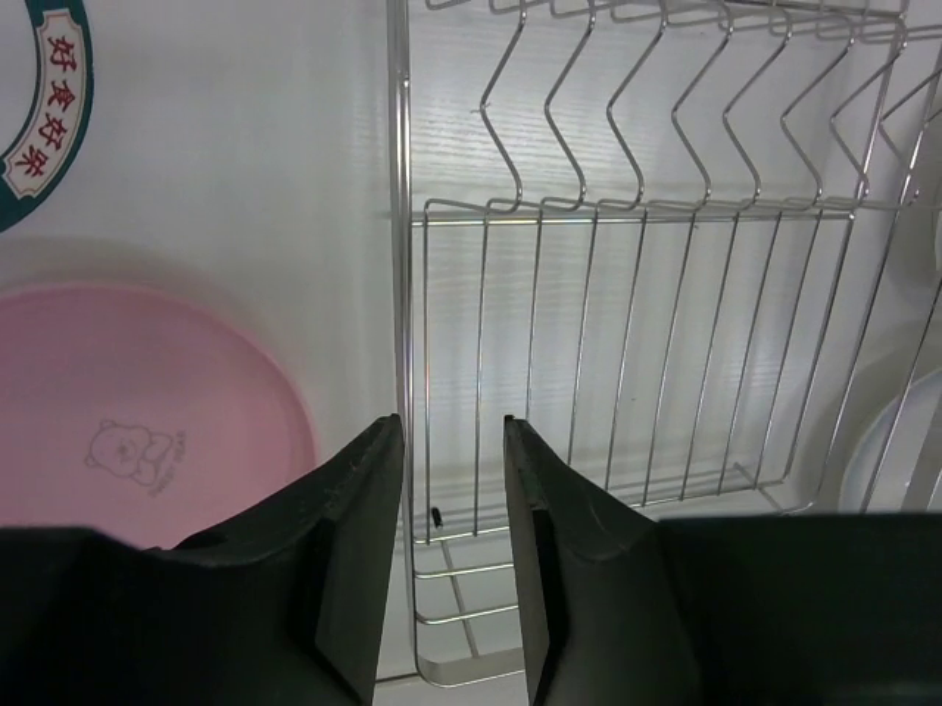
- Is the matte pink plate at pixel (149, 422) still farther away than 0.1 m along the line the tool tip is pointing? Yes or no?
- no
- Looking at the image, is the matte pink plate situated on the gripper's left or right?
- Left.
